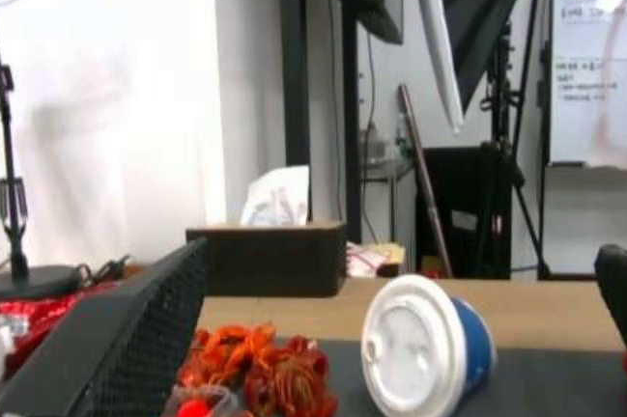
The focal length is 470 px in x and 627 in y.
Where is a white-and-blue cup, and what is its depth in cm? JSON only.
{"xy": [428, 354], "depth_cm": 34.6}
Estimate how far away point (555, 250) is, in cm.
265.6
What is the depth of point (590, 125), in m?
2.323
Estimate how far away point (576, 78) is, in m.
2.306
